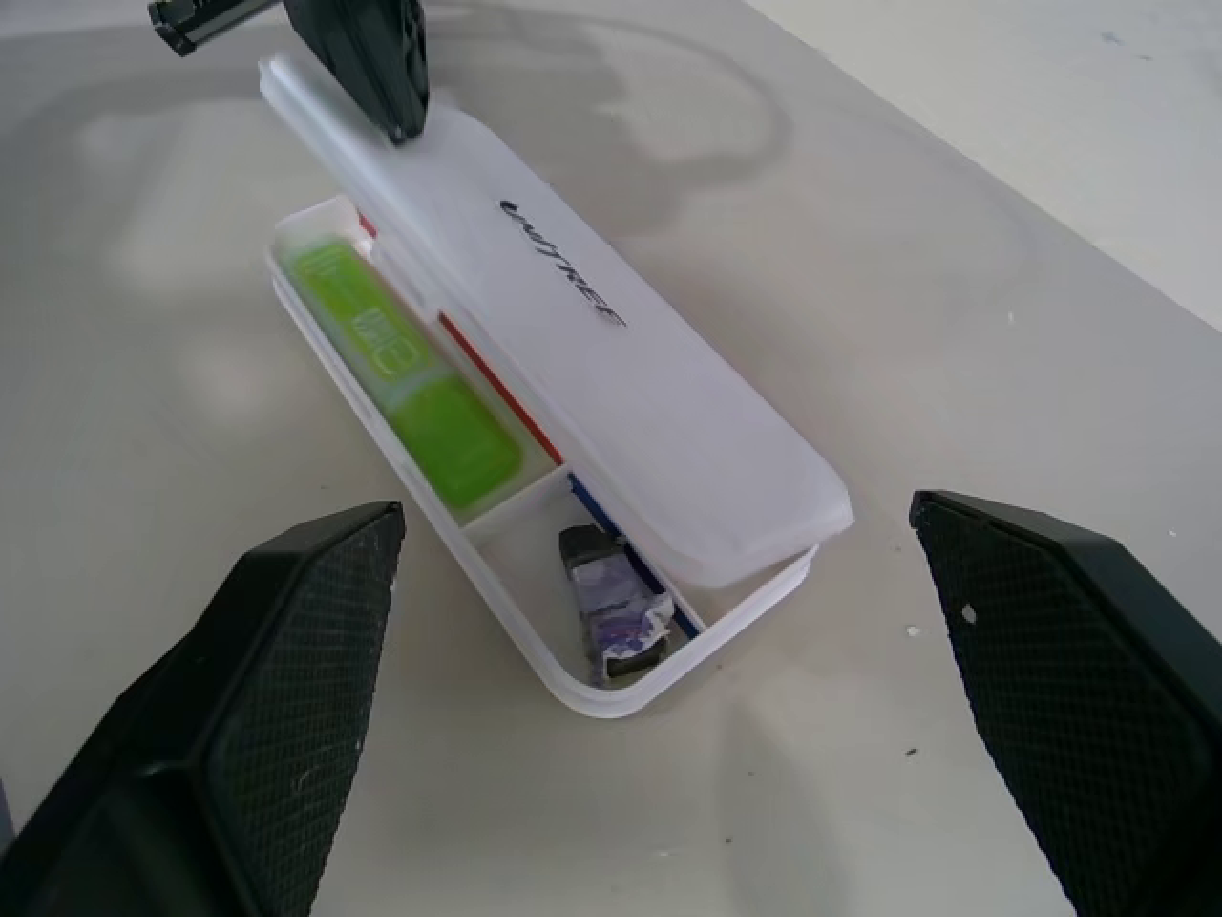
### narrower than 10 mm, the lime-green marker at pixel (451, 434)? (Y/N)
N.

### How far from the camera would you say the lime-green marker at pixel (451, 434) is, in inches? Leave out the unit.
8.9

